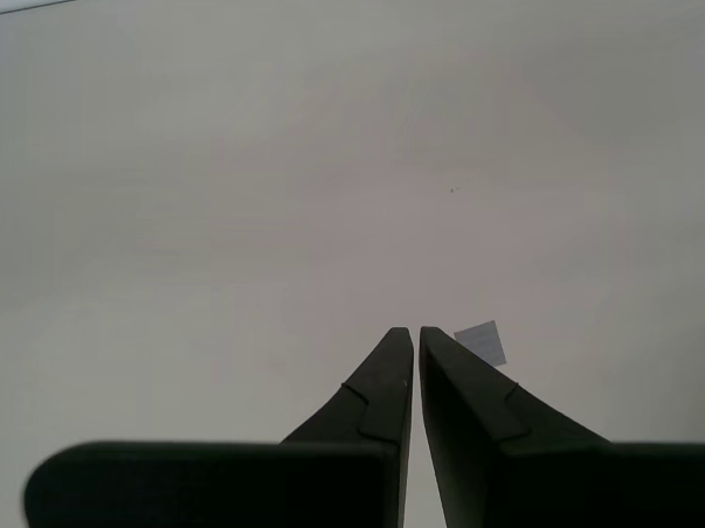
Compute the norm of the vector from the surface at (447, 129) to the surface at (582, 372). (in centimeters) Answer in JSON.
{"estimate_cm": 16.0}
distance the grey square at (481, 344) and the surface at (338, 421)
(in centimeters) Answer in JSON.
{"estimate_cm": 20.4}
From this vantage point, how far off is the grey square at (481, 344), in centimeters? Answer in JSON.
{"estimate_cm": 25.0}
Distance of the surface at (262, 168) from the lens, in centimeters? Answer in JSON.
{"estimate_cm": 27.7}
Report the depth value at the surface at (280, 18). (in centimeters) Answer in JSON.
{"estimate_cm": 29.1}
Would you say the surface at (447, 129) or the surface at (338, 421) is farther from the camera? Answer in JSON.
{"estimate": "surface at (447, 129)"}
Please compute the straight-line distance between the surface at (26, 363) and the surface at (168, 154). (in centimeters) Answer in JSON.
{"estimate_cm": 14.1}
